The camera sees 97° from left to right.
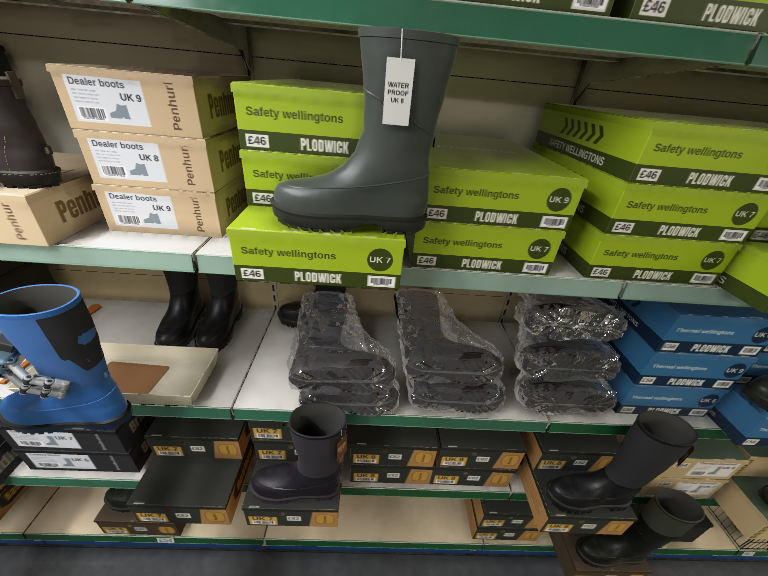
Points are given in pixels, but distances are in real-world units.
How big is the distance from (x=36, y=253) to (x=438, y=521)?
1768 millimetres

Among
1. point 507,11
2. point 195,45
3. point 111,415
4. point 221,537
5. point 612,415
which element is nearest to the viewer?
point 507,11

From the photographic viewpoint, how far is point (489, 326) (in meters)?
1.451

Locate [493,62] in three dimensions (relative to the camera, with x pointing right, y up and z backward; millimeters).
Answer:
(317, 653, -978)

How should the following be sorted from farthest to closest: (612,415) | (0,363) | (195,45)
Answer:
(612,415) → (195,45) → (0,363)

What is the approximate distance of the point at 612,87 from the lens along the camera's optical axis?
1.014 m

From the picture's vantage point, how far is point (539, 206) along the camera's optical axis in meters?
0.693

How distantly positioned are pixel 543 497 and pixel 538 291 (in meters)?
0.825

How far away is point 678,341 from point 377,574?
5.140 feet

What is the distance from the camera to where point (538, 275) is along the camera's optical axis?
0.778 metres

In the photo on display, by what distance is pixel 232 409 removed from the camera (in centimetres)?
102.1

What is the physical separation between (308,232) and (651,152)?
0.660 meters

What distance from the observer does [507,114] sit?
1050 millimetres

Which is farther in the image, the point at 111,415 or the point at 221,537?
the point at 221,537

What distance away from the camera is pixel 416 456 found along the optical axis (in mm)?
1183

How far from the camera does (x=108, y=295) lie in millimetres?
1393

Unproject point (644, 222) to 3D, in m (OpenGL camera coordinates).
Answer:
(0.551, 0.138, -0.713)

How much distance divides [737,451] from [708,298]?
870mm

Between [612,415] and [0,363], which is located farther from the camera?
[612,415]

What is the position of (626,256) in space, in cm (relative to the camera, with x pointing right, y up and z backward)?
(54.4, 7.1, -75.7)

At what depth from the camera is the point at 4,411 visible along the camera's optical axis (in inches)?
31.23

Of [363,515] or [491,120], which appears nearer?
[491,120]

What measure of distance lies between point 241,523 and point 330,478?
83.3 cm
